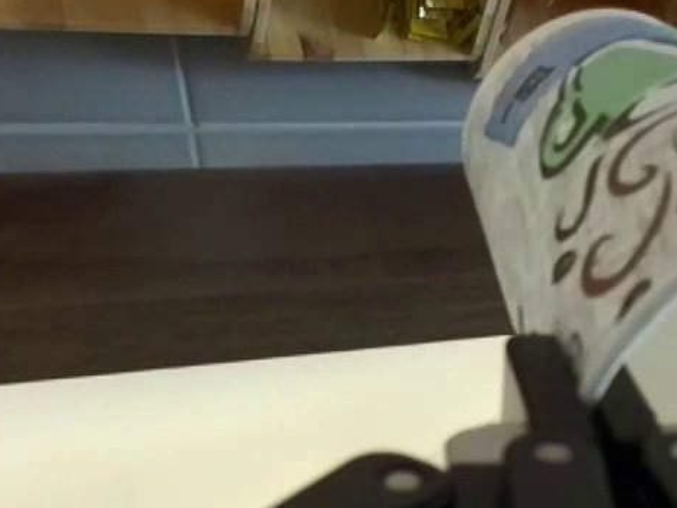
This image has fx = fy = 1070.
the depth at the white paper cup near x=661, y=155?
around 0.160 metres
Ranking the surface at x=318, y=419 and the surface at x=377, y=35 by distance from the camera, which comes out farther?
the surface at x=377, y=35
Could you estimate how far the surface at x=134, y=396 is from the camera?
around 0.287 metres
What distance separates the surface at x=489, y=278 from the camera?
around 0.316 metres
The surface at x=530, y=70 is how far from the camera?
around 0.212 metres
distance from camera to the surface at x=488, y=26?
around 0.716 metres
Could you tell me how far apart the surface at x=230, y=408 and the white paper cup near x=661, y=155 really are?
around 0.188 metres
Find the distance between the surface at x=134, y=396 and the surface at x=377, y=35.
around 0.462 metres
